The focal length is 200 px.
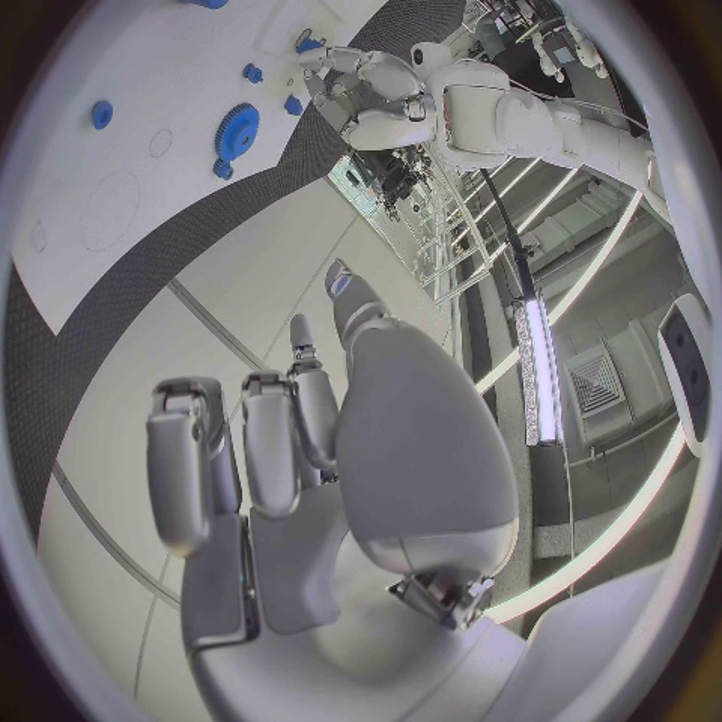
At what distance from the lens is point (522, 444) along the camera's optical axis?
150.3 centimetres

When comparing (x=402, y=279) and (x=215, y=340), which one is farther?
(x=402, y=279)

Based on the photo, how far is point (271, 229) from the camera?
95.6cm

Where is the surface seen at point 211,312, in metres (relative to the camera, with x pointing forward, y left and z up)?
(0.838, 0.693, 0.189)

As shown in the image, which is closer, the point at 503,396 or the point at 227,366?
the point at 227,366

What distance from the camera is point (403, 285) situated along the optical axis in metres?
1.375

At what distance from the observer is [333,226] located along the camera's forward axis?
112.9 centimetres

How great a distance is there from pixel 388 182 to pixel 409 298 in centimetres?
98.4

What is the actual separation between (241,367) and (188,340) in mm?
286

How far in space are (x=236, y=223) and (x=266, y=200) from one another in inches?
3.77

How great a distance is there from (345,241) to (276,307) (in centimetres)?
53.5

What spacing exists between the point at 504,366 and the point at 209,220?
6.340 ft

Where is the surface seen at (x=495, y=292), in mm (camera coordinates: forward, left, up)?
(2361, -1963, 755)

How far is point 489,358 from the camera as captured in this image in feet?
7.076

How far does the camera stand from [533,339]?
490 millimetres

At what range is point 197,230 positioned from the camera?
225 mm

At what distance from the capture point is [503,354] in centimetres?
202.3

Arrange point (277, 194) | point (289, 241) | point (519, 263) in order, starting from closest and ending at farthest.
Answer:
point (277, 194) < point (519, 263) < point (289, 241)

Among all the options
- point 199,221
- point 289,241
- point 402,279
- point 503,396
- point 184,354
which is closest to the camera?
point 199,221

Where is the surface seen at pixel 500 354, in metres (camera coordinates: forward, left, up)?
(2.069, -1.749, 0.061)

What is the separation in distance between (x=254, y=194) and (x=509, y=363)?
1880mm

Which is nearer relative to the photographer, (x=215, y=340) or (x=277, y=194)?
(x=277, y=194)

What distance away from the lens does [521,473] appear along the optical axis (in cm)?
142.5
